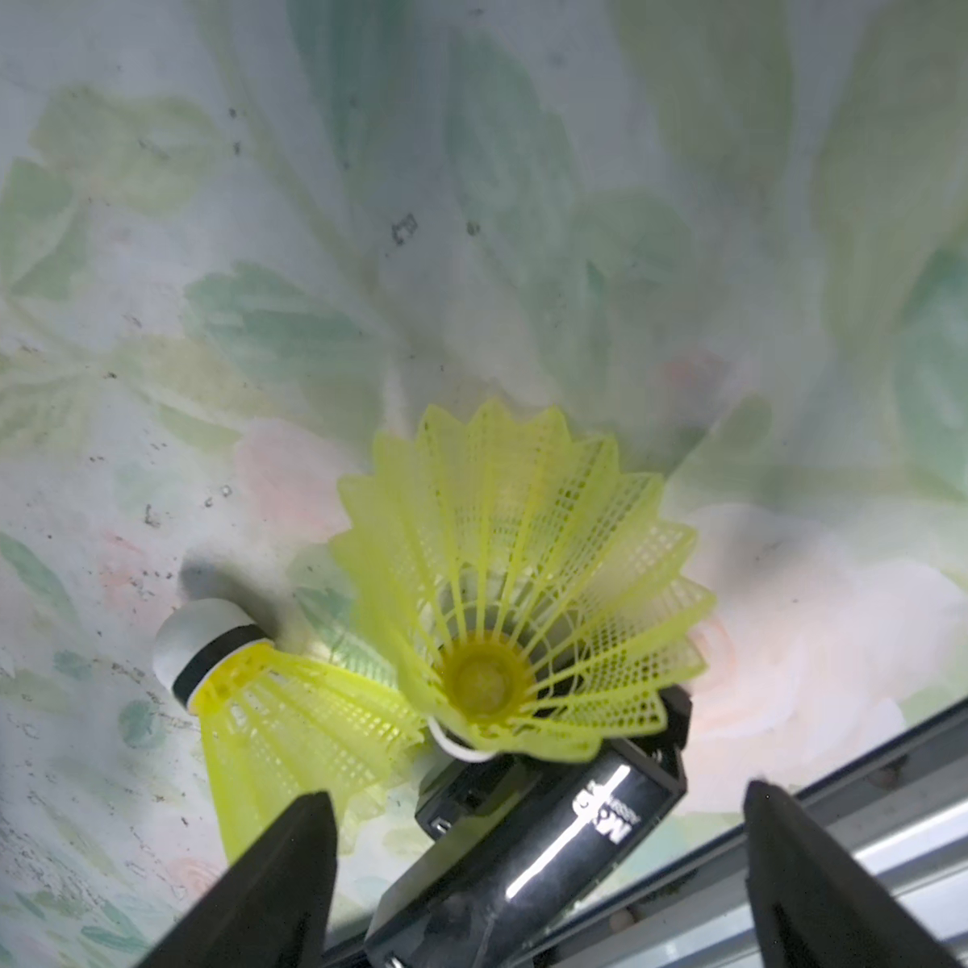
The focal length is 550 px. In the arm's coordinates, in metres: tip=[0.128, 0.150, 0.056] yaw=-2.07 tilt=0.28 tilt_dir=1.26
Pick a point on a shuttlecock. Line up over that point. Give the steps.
Shuttlecock: pixel (481, 616)
Going straight down, the gripper lands at: (563, 680)
Error right in the picture: about -0.020 m
Error up in the picture: about 0.010 m
Picture right, in the arm's axes = (cos(yaw), sin(yaw)) = (cos(-2.07), sin(-2.07)) = (-0.479, -0.878)
Picture up, in the arm's axes = (-sin(yaw), cos(yaw)) = (0.878, -0.479)
Move = error right * picture right + error up * picture up = -0.020 * (-0.479, -0.878) + 0.010 * (0.878, -0.479) = (0.018, 0.013) m
Target = tip + move = (0.128, 0.150) + (0.018, 0.013) = (0.146, 0.163) m
Distance to move = sqrt(0.018^2 + 0.013^2) = 0.022 m
Lined up to begin with (within 0.02 m)? 0.022 >= 0.02, so no
